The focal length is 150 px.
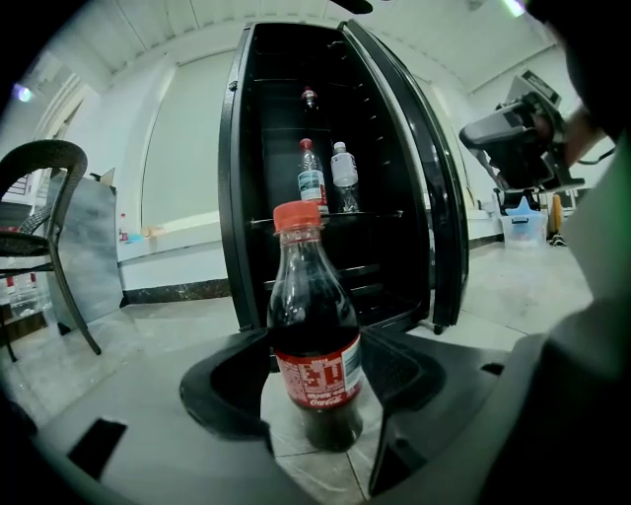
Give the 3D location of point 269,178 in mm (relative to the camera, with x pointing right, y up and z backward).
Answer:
(-164, 270, -495)

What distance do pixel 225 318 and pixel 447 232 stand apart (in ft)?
2.227

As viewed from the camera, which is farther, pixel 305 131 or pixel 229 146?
pixel 305 131

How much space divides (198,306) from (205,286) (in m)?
0.128

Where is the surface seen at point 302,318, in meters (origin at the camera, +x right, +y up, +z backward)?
(-0.007, -0.035, -0.075)

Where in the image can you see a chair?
[66,156]

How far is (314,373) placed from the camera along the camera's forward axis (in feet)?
0.226

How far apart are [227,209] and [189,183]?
1.084 meters

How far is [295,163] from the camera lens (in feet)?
1.679

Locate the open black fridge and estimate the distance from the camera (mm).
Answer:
(336, 148), 355 mm

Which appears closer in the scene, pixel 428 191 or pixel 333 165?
pixel 428 191

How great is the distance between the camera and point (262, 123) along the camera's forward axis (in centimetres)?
46.9

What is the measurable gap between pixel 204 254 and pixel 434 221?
3.079 ft

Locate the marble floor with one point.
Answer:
(148, 345)

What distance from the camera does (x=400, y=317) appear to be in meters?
0.259

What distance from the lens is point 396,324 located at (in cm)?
25.7

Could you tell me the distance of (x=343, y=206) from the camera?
0.365 metres

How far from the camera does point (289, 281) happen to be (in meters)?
0.084

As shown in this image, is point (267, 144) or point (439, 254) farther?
point (267, 144)

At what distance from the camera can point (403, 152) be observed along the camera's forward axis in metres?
0.256

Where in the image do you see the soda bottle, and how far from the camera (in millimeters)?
(314, 356), 69 millimeters
